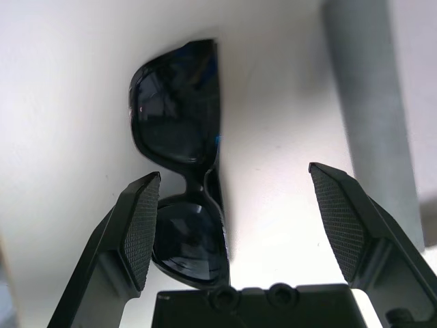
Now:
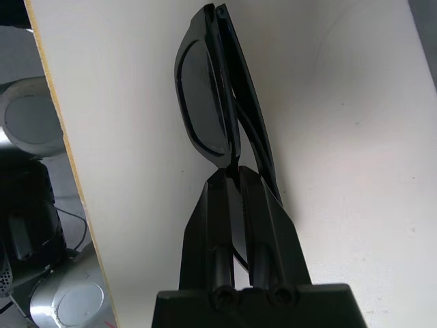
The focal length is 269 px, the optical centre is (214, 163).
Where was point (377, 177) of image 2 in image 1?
[294, 197]
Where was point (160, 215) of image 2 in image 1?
[70, 218]
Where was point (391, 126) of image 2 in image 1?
[311, 150]
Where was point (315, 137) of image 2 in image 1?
[240, 153]
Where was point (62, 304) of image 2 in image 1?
out of view
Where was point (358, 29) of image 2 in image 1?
[291, 52]
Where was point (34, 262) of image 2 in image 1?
out of view
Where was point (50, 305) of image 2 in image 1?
out of view
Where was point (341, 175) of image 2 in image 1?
[261, 192]
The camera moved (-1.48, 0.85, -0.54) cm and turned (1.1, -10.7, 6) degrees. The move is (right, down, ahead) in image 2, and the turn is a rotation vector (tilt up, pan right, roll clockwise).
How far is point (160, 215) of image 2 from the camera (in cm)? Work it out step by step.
Match in image 1: (70, 218)
Lens distortion: small
With the camera's turn undone = (70, 218) rotated by (-1.1, 10.7, -6) degrees = (135, 230)
Shift in x = 135 - 160 = -25 px
Pixels from centre = 135 - 214 = -79 px
Depth = (focal length * move right - pixels from centre * move ahead) / shift = (269 * (-1.48) - (-79) * (-0.54)) / (-25) = (-398.12 - 42.66) / (-25) = -440.78 / (-25) = 17.6 cm
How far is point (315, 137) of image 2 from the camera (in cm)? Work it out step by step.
Match in image 1: (240, 153)
Lens distortion: small
With the camera's turn undone = (240, 153) rotated by (-1.1, 10.7, -6) degrees = (291, 152)
Shift in x = 291 - 315 = -24 px
Pixels from centre = 291 - 214 = 77 px
Depth = (focal length * move right - pixels from centre * move ahead) / shift = (269 * (-1.48) - 77 * (-0.54)) / (-24) = (-398.12 - (-41.58)) / (-24) = -356.54 / (-24) = 14.9 cm
